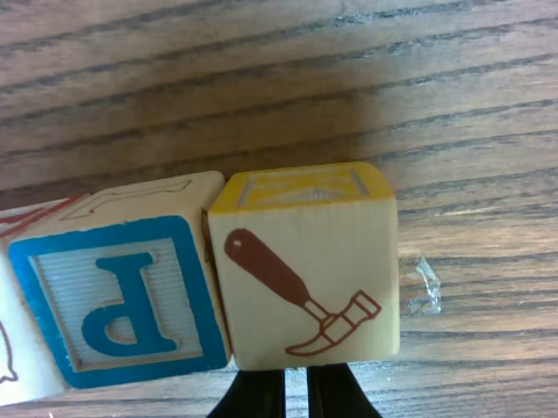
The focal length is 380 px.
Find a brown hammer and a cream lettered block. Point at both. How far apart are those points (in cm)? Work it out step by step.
Brown hammer: pixel (248, 251), depth ~ 6.0 cm
Cream lettered block: pixel (302, 221), depth ~ 5.9 cm
Offset across the image ~ 1.0 cm
Depth offset = 6.0 - 5.9 = 0.1 cm
Distance = sqrt(offset across the image**2 + depth offset**2) = sqrt(1.0**2 + 0.1**2) = 1.0 cm
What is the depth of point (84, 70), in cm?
7.9
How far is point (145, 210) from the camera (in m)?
0.06
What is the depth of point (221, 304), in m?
0.07
